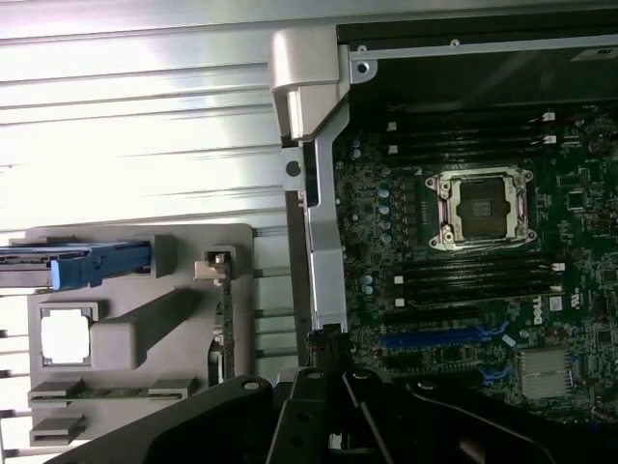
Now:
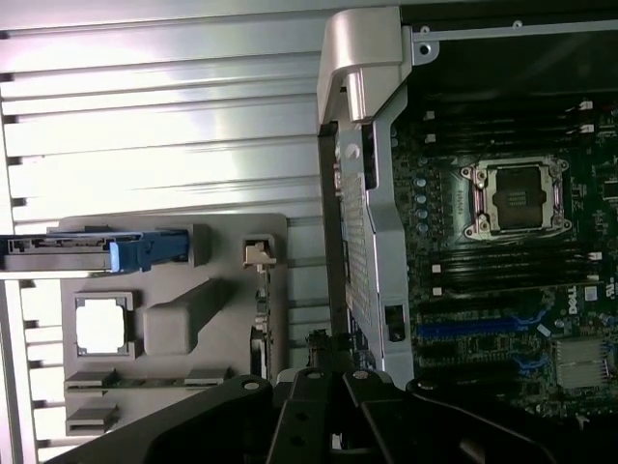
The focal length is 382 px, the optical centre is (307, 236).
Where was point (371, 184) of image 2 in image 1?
[313, 201]
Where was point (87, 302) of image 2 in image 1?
[52, 312]
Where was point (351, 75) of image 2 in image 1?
[291, 94]
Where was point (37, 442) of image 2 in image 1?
[4, 451]
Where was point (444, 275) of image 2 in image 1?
[407, 285]
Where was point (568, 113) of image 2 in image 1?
[532, 124]
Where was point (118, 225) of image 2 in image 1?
[85, 236]
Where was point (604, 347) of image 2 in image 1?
[569, 357]
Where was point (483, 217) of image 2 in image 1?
[447, 227]
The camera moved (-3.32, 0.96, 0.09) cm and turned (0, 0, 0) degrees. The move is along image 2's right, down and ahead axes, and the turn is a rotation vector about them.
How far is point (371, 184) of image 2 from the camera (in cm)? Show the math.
Match in image 1: (313, 201)
Lens distortion: small
Without the rotation = (313, 201) rotated by (0, 0, 0) degrees = (313, 201)
Disparity in x = 313 - 371 = -58 px
Pixels from centre = 313 - 307 = 6 px
Depth = (focal length * move right - pixels from centre * move ahead) / disparity = (382 * (-3.32) - 6 * 0.09) / (-58) = (-1268.24 - 0.54) / (-58) = -1268.78 / (-58) = 21.9 cm
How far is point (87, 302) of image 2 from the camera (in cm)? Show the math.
Match in image 1: (52, 312)
Lens distortion: small
Without the rotation = (52, 312) rotated by (0, 0, 0) degrees = (52, 312)
Disparity in x = 52 - 87 = -35 px
Pixels from centre = 52 - 307 = -255 px
Depth = (focal length * move right - pixels from centre * move ahead) / disparity = (382 * (-3.32) - (-255) * 0.09) / (-35) = (-1268.24 - (-22.95)) / (-35) = -1245.29 / (-35) = 35.6 cm
